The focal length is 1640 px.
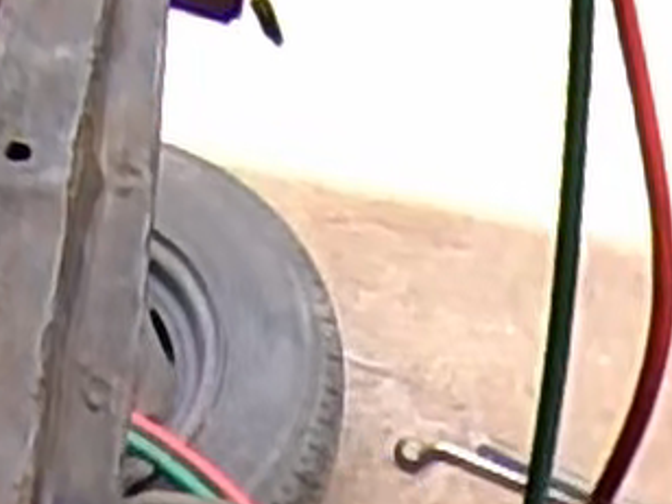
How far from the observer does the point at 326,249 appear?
1656mm

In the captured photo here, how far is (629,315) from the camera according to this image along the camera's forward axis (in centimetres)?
167.8

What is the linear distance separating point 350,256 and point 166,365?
31.2 cm

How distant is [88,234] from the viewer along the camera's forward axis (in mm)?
357

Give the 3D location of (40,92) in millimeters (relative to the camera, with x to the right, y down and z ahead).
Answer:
(-65, -35, 362)

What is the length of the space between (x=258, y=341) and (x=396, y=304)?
0.255m

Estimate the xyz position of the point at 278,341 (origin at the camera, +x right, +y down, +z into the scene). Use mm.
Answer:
(-49, 76, 1404)

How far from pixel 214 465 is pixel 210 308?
16.8cm

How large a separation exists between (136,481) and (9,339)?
99.4 centimetres

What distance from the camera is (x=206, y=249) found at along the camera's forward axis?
1.425 metres

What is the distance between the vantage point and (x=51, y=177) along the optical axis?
34.6 cm

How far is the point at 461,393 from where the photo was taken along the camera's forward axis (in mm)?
1557

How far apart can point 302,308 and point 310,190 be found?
297mm

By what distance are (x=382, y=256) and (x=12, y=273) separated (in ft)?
4.362

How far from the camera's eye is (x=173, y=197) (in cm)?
142.6

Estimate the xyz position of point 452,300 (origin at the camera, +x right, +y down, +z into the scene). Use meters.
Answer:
(0.117, 0.048, 1.650)

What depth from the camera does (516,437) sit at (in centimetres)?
153.2

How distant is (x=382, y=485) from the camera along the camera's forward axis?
58.78 inches
